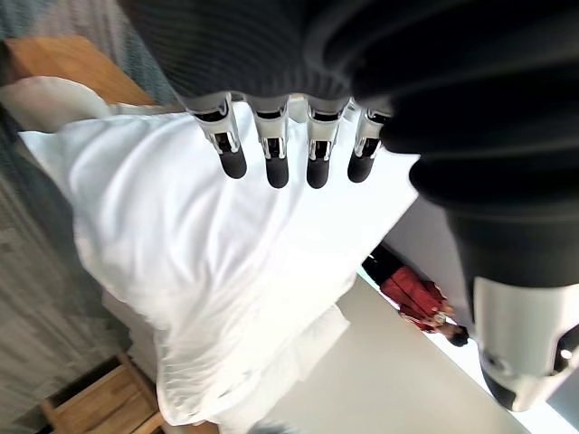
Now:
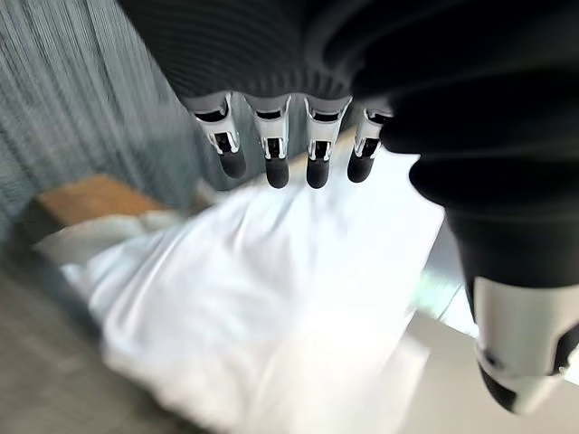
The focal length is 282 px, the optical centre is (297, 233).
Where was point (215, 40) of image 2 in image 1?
on the gripper
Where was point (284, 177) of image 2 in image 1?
on the gripper
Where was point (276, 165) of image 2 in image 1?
on the gripper
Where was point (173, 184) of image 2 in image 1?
[157, 79]
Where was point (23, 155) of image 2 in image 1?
out of view
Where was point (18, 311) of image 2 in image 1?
out of view
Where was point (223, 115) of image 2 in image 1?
on the gripper
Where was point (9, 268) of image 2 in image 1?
out of view
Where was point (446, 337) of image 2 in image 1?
[373, 312]
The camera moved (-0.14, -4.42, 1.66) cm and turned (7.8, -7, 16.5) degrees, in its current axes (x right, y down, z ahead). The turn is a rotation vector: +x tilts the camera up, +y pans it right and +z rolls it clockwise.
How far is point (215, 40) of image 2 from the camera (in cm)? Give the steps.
Match in image 1: it moves with the camera, so can't triangulate
Depth by eye ≈ 6.5 cm
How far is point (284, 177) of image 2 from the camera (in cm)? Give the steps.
Match in image 1: it moves with the camera, so can't triangulate
Depth by eye ≈ 17.0 cm
